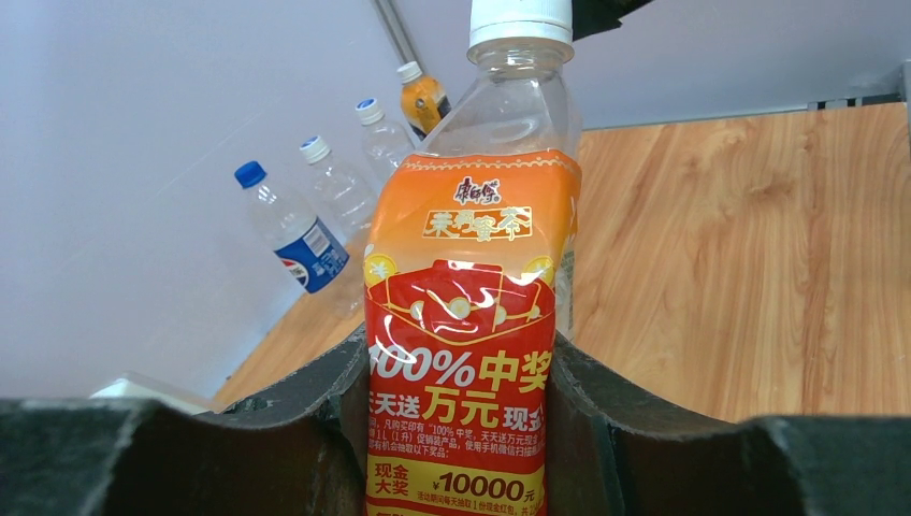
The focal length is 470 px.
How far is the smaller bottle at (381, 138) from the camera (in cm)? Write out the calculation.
Real size ~ 6.1 cm
Endpoints: (362, 148), (403, 128)
Apparent size = sqrt((403 - 362)**2 + (148 - 128)**2) = 46 px
Distance = focal length * real size / apparent size = 470 * 6.1 / 46 = 62.3 cm
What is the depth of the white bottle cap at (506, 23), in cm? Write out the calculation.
Real size ~ 2.8 cm
Endpoints: (471, 23), (572, 23)
Apparent size = 572 - 471 = 101 px
Distance = focal length * real size / apparent size = 470 * 2.8 / 101 = 13.0 cm
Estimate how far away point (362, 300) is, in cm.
64.1
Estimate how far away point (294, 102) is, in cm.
72.8
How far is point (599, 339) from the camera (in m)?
0.451
